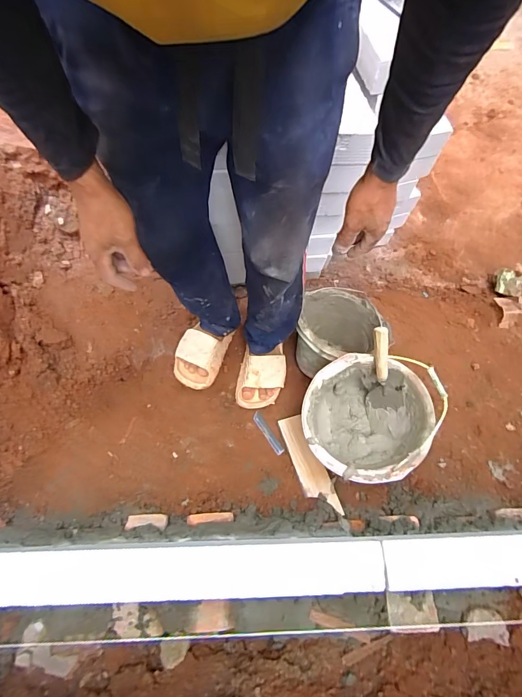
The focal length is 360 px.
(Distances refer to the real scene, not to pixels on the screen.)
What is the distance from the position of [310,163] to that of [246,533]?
2.434 feet

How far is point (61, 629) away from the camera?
0.74m

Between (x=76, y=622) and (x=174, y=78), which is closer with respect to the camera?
(x=174, y=78)

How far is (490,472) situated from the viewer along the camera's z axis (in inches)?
38.67

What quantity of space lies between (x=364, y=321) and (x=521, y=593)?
0.73m

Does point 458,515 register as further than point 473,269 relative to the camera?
No

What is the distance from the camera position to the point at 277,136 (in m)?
0.45

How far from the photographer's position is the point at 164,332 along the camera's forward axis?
41.40 inches

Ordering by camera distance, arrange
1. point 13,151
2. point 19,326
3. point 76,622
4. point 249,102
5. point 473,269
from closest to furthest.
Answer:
1. point 249,102
2. point 76,622
3. point 19,326
4. point 13,151
5. point 473,269

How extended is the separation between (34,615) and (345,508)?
2.326 ft

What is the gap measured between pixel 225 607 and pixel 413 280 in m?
1.19

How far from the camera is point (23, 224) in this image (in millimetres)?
1016

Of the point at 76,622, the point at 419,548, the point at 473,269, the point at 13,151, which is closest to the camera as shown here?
the point at 419,548

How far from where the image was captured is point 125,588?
2.356 ft

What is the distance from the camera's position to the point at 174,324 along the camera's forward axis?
1.08 metres

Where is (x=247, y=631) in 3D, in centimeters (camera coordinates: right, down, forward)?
(-2.8, 57.7, 74.4)

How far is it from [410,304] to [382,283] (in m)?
0.14

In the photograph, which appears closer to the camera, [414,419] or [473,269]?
[414,419]

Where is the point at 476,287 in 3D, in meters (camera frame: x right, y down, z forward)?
(0.793, -0.224, 1.342)

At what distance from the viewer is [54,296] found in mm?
992

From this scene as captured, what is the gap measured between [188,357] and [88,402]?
0.906 feet

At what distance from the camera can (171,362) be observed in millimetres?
1027

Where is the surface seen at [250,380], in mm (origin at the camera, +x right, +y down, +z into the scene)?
(-29, 88, 993)
